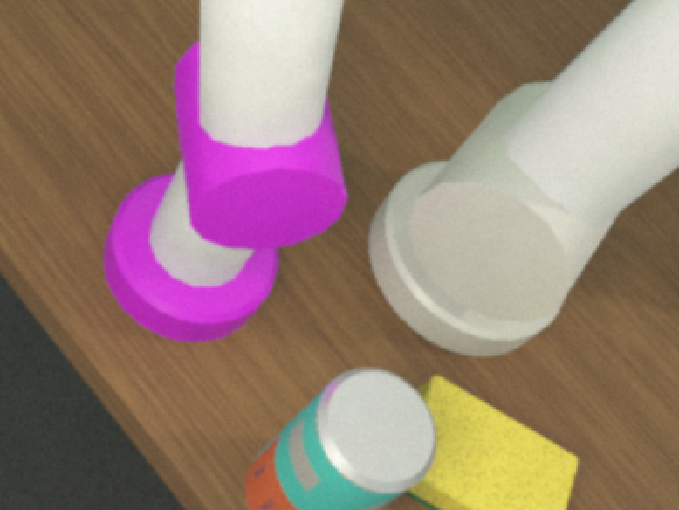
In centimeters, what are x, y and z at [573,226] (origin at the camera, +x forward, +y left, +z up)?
(62.1, -13.6, 1.7)

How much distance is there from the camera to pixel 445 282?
682mm

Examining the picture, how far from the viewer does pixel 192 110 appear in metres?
0.53

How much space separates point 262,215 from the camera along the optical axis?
534 mm

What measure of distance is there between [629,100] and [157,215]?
0.27 m

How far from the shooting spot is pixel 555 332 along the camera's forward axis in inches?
30.04

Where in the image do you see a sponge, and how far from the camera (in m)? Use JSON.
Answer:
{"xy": [494, 474], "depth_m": 0.649}

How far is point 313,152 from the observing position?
1.678 ft

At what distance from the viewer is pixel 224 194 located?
510 millimetres

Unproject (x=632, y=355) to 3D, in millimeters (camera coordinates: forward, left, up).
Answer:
(781, -214, -73)

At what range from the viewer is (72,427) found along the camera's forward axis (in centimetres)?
131.3

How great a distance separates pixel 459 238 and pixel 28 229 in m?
0.27

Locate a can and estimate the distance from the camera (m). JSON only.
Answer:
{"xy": [341, 458], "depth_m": 0.509}

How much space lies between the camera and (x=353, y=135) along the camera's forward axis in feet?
2.56
